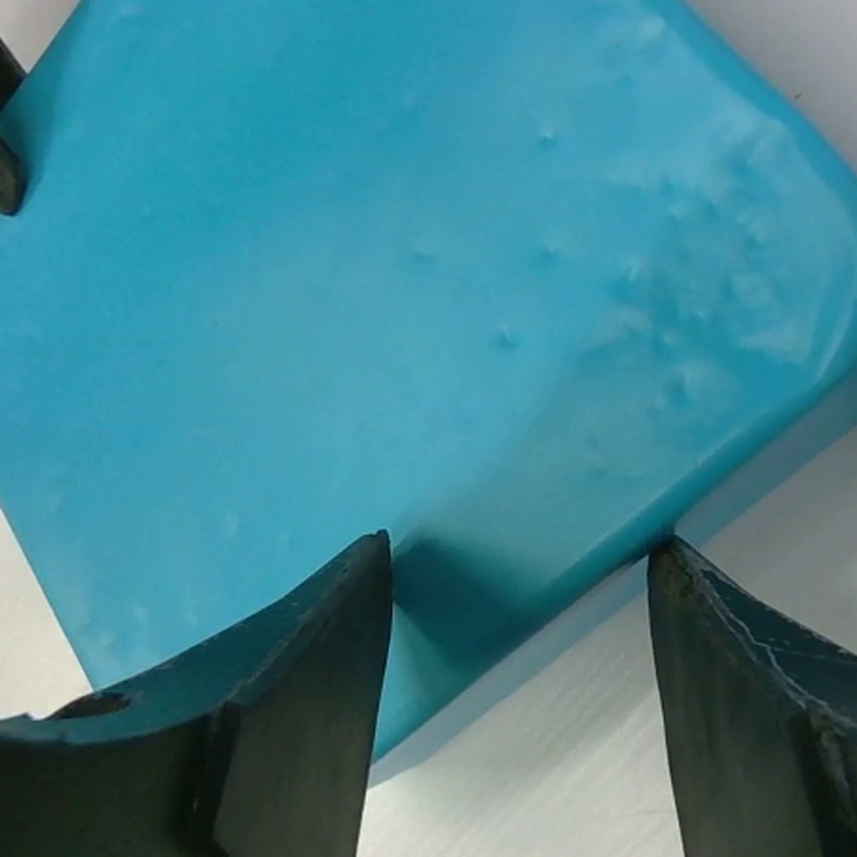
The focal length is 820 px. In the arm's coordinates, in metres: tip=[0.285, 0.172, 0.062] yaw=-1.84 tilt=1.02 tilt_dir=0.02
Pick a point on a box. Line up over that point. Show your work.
Box: at (391, 323)
Spot straight below the gripper: (516, 550)
Gap right in the picture ~ -0.021 m
Gap up in the picture ~ 0.042 m
Picture right, in the arm's axes = (cos(yaw), sin(yaw)) = (cos(-1.84), sin(-1.84)) = (-0.266, -0.964)
Picture up, in the arm's axes = (-sin(yaw), cos(yaw)) = (0.964, -0.266)
Move = gap right * picture right + gap up * picture up = -0.021 * (-0.266, -0.964) + 0.042 * (0.964, -0.266) = (0.046, 0.009) m
Goal = tip + move = (0.285, 0.172) + (0.046, 0.009) = (0.331, 0.181) m
Distance to move = sqrt(0.046**2 + 0.009**2) = 0.047 m
Already lined up (within 0.02 m)? 0.047 >= 0.02, so no
